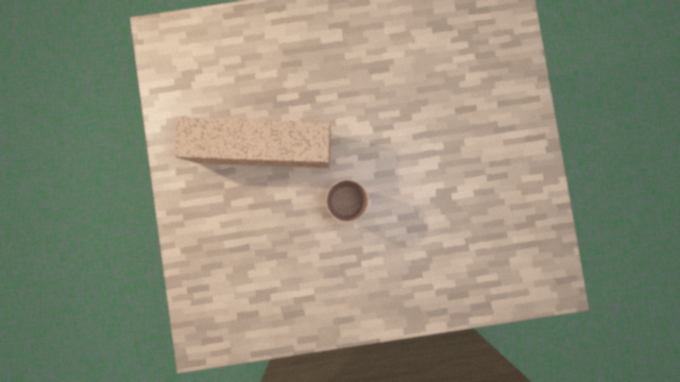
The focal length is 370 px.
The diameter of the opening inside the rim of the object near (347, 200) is 62 mm.
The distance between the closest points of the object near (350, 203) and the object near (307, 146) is 31 mm.
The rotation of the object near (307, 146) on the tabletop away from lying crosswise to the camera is 2 deg.
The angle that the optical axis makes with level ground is 88 deg.
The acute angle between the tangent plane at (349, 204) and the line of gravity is 90 deg.
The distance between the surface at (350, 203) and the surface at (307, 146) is 136 mm.
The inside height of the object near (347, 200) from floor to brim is 73 mm.
